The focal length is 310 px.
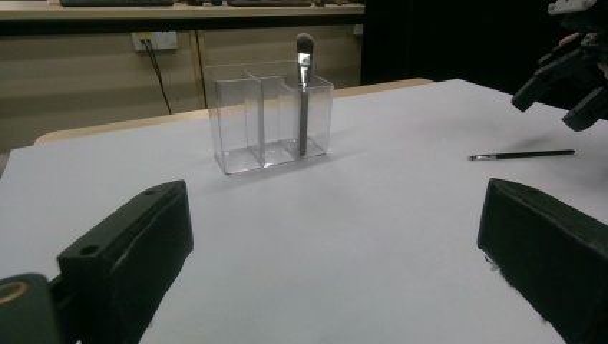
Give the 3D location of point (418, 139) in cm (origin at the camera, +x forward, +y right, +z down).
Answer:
(42.5, 15.5, -4.4)

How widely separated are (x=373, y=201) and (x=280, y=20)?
1.06 meters

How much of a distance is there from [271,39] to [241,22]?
518 millimetres

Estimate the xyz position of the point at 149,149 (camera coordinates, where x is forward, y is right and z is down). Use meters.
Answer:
(0.376, -0.188, -0.027)

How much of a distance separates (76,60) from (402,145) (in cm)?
134.7

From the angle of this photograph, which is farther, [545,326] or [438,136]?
[438,136]

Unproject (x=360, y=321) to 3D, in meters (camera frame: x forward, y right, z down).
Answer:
(0.193, 0.035, 0.093)

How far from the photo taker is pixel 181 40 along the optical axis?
136.5 cm

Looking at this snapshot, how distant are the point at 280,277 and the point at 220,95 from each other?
0.17 meters

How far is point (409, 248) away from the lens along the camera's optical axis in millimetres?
248

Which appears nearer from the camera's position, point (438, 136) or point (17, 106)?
point (438, 136)

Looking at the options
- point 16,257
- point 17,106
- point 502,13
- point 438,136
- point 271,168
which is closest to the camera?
point 16,257

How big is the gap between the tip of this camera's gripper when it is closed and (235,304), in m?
0.13

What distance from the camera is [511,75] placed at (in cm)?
106.8

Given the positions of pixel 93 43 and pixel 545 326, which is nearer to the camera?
pixel 545 326

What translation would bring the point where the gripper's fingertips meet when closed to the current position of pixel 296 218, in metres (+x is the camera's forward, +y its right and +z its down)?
(0.162, -0.017, 0.034)

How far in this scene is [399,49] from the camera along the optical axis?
149.3cm

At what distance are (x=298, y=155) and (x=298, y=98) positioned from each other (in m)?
0.07

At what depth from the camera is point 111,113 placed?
52.69 inches

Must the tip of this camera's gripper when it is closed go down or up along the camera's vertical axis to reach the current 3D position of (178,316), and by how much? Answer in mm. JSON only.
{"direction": "down", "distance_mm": 82}

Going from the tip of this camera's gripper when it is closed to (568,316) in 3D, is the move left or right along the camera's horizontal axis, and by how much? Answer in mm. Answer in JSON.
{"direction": "right", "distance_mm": 45}

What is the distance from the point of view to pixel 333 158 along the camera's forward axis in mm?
373

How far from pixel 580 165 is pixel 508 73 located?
858mm

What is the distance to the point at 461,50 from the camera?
123.2cm

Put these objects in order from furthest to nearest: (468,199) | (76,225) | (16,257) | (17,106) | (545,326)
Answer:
(17,106) > (468,199) > (76,225) > (16,257) > (545,326)

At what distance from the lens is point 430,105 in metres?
0.55

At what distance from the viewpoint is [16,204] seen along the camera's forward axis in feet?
0.93
